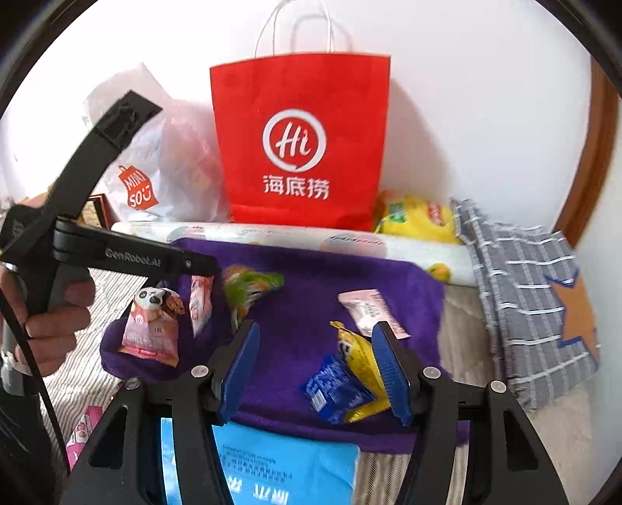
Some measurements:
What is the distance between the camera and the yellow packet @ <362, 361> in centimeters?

approximately 16.7 cm

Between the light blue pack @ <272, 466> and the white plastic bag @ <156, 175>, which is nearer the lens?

the light blue pack

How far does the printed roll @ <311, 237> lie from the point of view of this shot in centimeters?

approximately 30.4 cm

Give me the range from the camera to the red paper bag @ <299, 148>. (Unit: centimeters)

approximately 27.5 cm

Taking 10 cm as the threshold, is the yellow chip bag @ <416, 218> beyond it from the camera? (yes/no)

yes

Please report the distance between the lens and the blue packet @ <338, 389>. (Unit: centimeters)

approximately 15.7 cm

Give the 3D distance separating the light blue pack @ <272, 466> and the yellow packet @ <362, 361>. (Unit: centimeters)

approximately 10.0 cm

